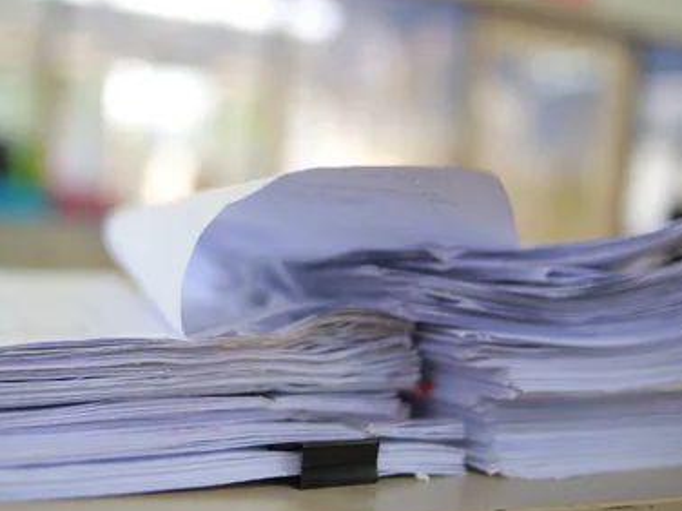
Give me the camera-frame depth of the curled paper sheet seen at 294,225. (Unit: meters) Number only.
0.706
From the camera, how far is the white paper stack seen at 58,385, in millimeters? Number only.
598
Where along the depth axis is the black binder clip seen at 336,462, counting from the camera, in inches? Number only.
25.4
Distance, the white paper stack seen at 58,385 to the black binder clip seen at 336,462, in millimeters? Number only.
136
